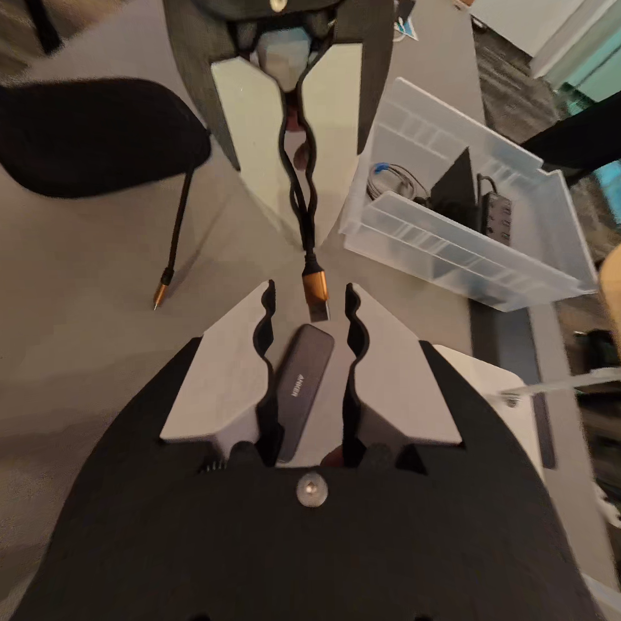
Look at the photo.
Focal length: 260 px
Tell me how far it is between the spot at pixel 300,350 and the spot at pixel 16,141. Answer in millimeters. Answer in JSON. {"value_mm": 304}
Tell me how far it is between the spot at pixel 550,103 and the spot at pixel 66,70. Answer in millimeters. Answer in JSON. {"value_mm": 5073}
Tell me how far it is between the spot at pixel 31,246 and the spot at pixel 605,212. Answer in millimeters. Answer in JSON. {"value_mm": 4062}
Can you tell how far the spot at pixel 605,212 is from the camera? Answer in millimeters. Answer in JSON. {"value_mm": 2590}
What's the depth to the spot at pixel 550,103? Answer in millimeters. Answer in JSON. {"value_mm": 3311}
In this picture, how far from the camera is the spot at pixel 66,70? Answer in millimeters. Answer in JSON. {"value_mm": 287}
